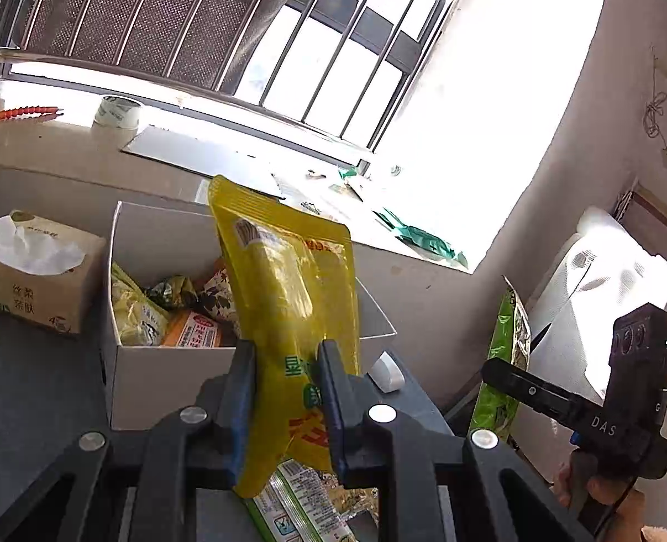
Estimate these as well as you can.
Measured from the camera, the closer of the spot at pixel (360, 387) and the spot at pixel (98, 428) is the spot at pixel (360, 387).
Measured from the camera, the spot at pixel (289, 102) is 0.806m away.
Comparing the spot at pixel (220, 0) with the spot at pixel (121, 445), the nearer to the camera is the spot at pixel (121, 445).
